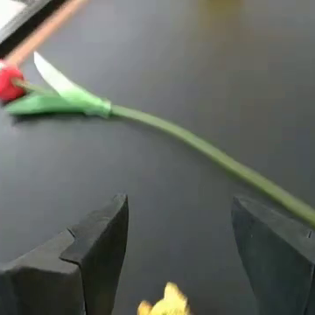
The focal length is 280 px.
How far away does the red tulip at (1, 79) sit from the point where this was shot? 259 millimetres
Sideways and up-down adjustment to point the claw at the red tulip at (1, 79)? 155 millimetres to the left, then 37 millimetres up
